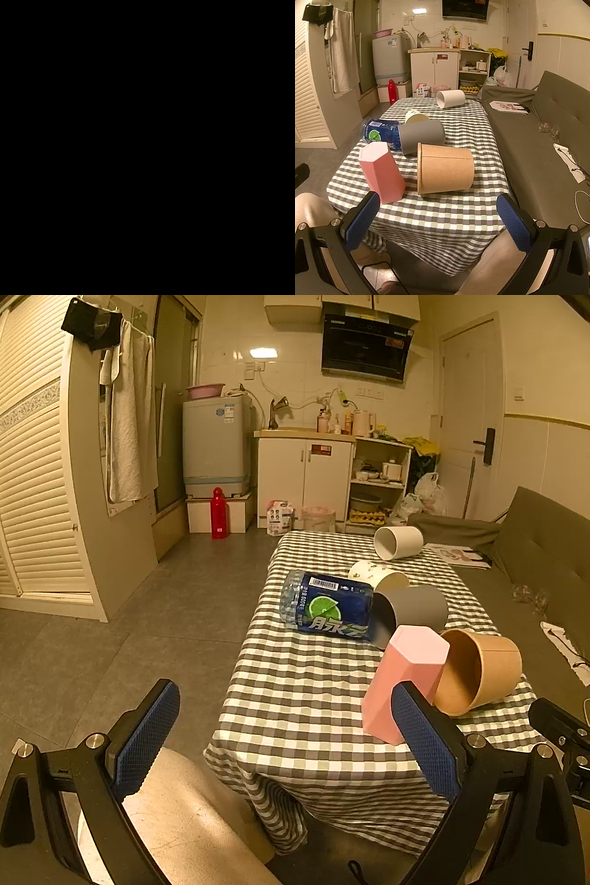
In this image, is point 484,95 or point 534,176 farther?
point 484,95

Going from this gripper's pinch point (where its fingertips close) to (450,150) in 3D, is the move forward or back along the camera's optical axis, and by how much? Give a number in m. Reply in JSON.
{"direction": "forward", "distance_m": 0.094}

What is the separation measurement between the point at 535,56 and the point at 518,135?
1144 millimetres

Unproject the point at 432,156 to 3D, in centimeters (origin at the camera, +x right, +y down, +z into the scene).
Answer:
(-1.4, 1.3, 20.4)

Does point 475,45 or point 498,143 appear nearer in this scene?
point 498,143

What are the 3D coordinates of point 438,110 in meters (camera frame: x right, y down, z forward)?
(-0.018, -0.147, 0.533)

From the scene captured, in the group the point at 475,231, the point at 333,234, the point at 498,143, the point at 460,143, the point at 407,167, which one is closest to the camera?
the point at 333,234

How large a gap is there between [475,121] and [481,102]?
0.866m

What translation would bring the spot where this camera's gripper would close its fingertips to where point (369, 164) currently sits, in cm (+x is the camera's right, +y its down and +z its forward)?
(-9.9, -1.8, 4.5)

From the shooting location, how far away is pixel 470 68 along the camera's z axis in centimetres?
193.4

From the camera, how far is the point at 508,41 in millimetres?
1577

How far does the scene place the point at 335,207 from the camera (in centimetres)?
21.3

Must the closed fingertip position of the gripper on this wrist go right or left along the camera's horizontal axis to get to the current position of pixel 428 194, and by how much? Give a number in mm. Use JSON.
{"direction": "left", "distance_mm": 23}

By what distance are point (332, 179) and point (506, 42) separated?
268.2 centimetres

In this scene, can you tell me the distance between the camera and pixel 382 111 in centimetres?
176.0

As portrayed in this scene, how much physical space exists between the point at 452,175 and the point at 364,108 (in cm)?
187.6

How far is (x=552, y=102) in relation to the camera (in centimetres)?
81.8

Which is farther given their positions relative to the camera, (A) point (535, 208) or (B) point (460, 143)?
(A) point (535, 208)

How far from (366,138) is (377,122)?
0.050 metres

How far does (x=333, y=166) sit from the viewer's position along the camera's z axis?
931 millimetres

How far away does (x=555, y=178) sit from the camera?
507 mm

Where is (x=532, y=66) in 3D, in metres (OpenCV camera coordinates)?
(1.046, -0.951, 1.168)

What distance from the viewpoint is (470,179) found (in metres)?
0.214

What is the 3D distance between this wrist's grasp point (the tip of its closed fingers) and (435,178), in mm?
72

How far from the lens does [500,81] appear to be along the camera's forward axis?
184.8 centimetres

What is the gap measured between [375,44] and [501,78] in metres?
1.951

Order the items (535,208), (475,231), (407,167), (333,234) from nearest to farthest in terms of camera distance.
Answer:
(333,234) < (475,231) < (407,167) < (535,208)
